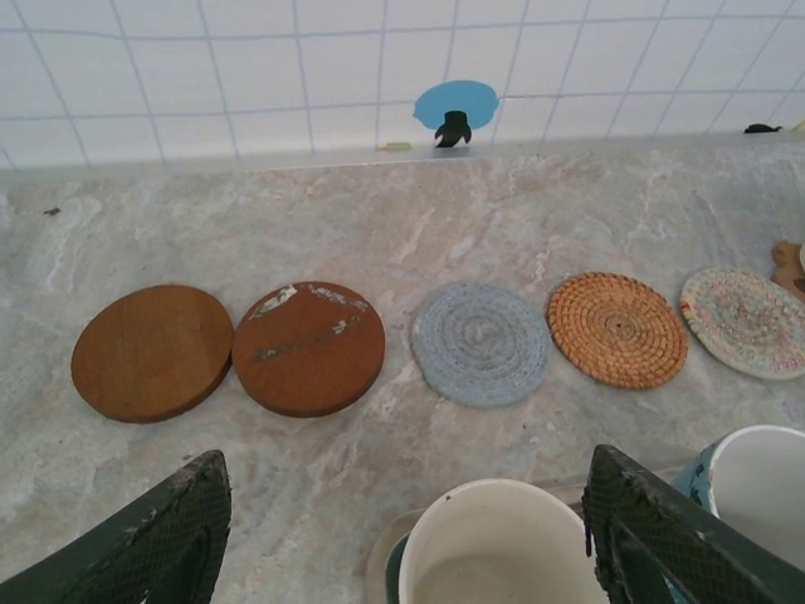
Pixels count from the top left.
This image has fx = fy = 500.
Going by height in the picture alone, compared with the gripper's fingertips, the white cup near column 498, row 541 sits lower.
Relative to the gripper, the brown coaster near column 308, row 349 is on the left.
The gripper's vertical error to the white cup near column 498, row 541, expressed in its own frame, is 5.7in down.
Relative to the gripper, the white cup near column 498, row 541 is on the right.
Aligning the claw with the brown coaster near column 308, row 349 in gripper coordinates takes 2.7in to the left and 4.6in down.
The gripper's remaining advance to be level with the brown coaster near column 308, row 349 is 8.9in.
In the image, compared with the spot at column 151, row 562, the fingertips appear higher.
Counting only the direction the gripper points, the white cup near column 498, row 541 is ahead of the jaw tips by 3.7in.
